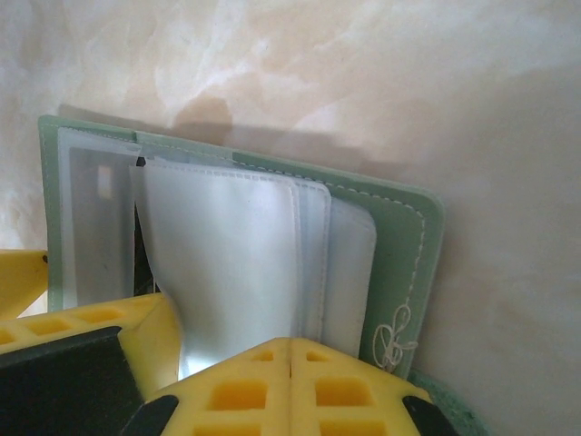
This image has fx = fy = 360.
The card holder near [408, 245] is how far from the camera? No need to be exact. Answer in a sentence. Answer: The range from the camera to the card holder near [408, 245] is 8 centimeters.
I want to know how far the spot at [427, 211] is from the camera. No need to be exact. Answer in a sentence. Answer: The z-distance from the camera to the spot at [427, 211] is 7 centimeters.
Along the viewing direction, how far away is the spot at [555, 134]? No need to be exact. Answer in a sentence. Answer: In this image, the depth of the spot at [555, 134] is roughly 6 centimeters.
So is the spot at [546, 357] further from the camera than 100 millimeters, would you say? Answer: No
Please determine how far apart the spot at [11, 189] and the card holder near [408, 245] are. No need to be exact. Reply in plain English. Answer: Straight-line distance, the spot at [11, 189] to the card holder near [408, 245]: 22 centimeters.
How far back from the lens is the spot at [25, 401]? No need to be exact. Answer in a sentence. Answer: Seen from the camera, the spot at [25, 401] lies at a depth of 6 centimeters.
